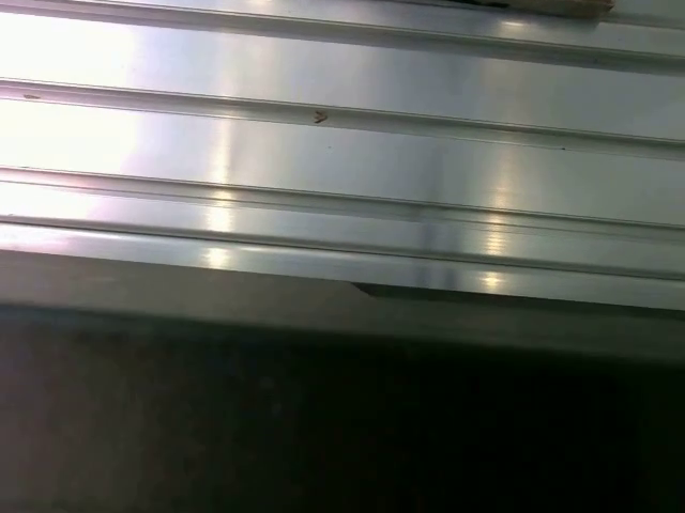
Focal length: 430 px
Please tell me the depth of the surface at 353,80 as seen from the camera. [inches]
Looks like 7.6 in.
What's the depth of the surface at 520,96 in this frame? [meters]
Around 0.195 m.
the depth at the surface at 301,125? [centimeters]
It's 19.7 cm away.
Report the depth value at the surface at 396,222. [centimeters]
It's about 20.1 cm away.
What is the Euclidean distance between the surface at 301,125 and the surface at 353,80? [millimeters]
approx 31 mm
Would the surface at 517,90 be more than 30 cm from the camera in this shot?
No.
